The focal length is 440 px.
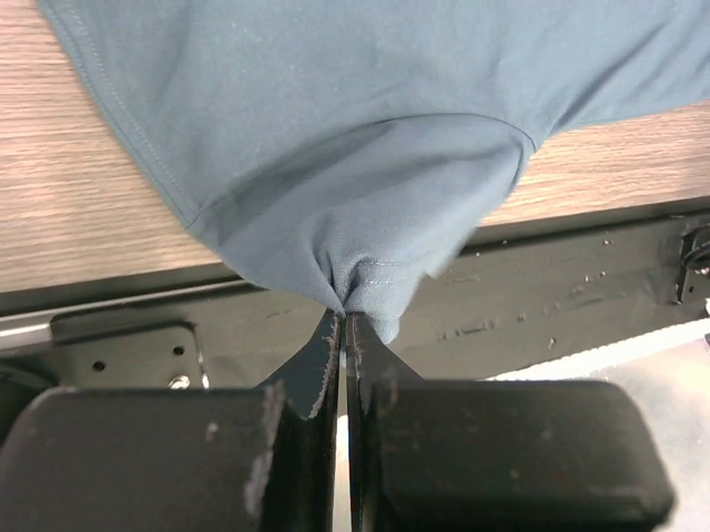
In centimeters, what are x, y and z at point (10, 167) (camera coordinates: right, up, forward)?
(-15.9, 4.6, 19.8)

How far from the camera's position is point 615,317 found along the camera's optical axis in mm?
376

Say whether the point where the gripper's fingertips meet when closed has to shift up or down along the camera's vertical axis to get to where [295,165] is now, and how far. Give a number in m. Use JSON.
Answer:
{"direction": "up", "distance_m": 0.074}

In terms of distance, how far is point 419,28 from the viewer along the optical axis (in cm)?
23.9

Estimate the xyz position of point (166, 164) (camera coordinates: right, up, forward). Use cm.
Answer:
(-9.6, 5.3, 22.0)

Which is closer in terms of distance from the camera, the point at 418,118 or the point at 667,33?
the point at 418,118

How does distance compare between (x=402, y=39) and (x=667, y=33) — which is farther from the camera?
(x=667, y=33)

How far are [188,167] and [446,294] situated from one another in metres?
0.184

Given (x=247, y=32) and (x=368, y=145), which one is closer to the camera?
(x=247, y=32)

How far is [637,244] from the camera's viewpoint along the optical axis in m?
0.360

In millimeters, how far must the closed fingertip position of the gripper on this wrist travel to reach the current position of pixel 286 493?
104

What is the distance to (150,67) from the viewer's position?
0.669 ft

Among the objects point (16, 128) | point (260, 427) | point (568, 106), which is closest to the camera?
point (260, 427)

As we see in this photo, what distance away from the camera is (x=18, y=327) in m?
0.219

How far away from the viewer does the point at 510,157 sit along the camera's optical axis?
27.7cm

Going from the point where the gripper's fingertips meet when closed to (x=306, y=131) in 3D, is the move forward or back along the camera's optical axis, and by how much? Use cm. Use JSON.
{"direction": "forward", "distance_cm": 8.5}

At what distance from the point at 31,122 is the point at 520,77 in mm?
268

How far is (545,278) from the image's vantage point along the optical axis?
33.3cm

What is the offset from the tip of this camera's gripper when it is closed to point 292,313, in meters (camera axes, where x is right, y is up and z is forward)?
(-0.036, -0.009, 0.120)

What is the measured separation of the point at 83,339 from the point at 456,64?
0.850 ft

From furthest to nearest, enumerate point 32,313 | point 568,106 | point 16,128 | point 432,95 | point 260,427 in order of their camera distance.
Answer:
point 568,106, point 432,95, point 32,313, point 16,128, point 260,427

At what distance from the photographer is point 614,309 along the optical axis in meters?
0.372

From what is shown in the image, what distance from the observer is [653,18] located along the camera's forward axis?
0.290 meters

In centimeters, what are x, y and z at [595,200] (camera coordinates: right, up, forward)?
(18.2, 5.2, 32.9)

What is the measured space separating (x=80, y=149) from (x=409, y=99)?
173mm

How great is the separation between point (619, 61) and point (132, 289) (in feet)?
1.118

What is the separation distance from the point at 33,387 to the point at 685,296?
0.502 metres
